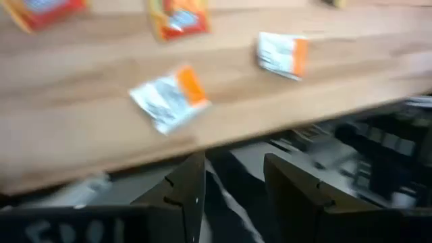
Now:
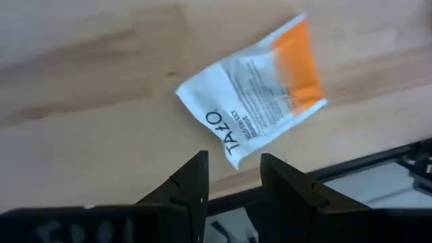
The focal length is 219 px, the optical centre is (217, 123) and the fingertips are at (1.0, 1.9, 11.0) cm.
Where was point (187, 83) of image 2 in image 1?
[135, 90]
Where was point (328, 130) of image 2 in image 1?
[217, 119]
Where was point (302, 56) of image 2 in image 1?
[191, 80]
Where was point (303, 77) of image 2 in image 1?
[194, 90]
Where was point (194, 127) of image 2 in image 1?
[138, 113]
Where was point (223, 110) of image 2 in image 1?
[154, 104]
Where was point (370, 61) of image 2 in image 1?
[229, 82]
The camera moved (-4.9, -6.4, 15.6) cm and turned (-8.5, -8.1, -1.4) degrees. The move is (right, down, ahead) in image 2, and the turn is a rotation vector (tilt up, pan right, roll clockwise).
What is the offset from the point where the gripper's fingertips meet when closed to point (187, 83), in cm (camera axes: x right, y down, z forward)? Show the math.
Same point in image 1: (135, 90)
Lens distortion: small
Corrected for the turn = (135, 90) rotated by (8.5, 8.1, 1.4) degrees = (168, 56)
Disparity in y = 56 - 83 = -27 px
Pixels from centre = 56 - 123 = -67 px
Depth = (focal length * move down - pixels from centre * move ahead) / disparity = (219 * (-6.4) - (-67) * 15.6) / (-27) = (-1401.6 - (-1045.2)) / (-27) = -356.4 / (-27) = 13.2 cm
Right of the camera = (x - centre x) * depth / focal length = (187 - 217) * 13.2 / 219 = -1.8 cm
Down from the camera = (y - centre y) * depth / focal length = (83 - 123) * 13.2 / 219 = -2.4 cm
Offset = (right, down, depth) - fingertips = (-1.8, -2.4, 13.2) - (1.0, 1.9, 11.0) = (-2.8, -4.3, 2.2) cm
If I closed now, would that point be between the fingertips? no
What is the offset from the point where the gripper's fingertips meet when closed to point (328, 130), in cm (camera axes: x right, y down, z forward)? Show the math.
Same point in image 1: (217, 119)
Lens distortion: small
Corrected for the turn = (217, 119) rotated by (8.5, 8.1, 1.4) degrees = (249, 86)
Disparity in x = 249 - 328 = -79 px
Pixels from centre = 249 - 217 = 32 px
Depth = (focal length * move right - pixels from centre * move ahead) / disparity = (219 * (-4.9) - 32 * 15.6) / (-79) = (-1073.1 - 499.2) / (-79) = -1572.3 / (-79) = 19.9 cm
Right of the camera = (x - centre x) * depth / focal length = (328 - 217) * 19.9 / 219 = 10.1 cm
Down from the camera = (y - centre y) * depth / focal length = (130 - 123) * 19.9 / 219 = 0.6 cm
Offset = (right, down, depth) - fingertips = (10.1, 0.6, 19.9) - (1.0, 1.9, 11.0) = (9.1, -1.3, 8.9) cm
If I closed now, would that point be between the fingertips? no
